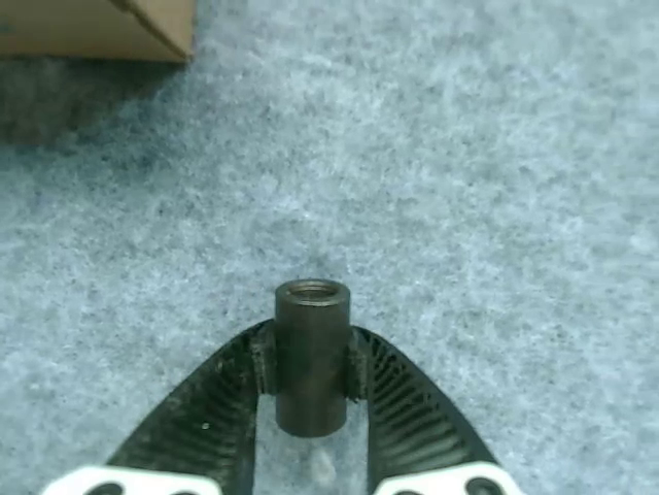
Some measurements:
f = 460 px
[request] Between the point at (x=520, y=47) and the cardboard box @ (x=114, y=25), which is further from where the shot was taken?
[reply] point at (x=520, y=47)
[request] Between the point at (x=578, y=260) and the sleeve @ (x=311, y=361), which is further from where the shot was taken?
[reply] point at (x=578, y=260)
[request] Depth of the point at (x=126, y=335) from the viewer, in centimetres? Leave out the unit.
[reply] 13.9
